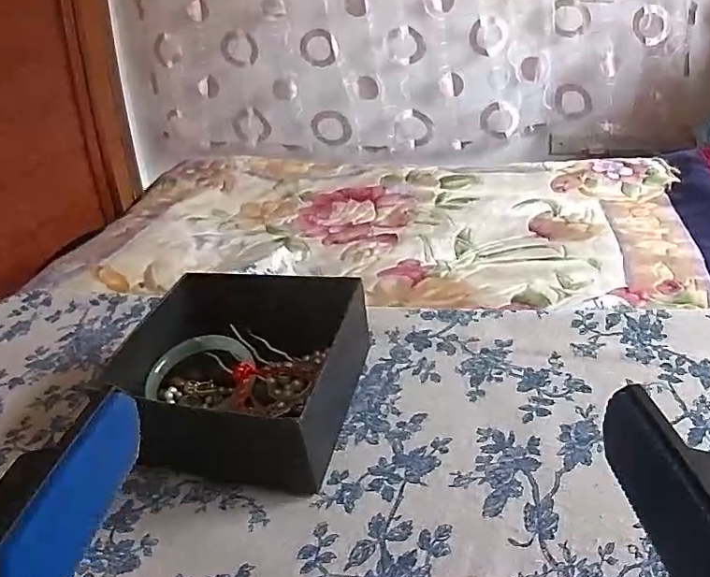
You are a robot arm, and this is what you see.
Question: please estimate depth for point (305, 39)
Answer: 80.3 inches

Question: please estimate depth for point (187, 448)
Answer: 11.4 inches

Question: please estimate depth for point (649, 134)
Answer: 76.1 inches

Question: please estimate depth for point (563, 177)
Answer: 52.0 inches

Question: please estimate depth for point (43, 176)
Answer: 46.7 inches

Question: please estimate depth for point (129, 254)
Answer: 43.4 inches

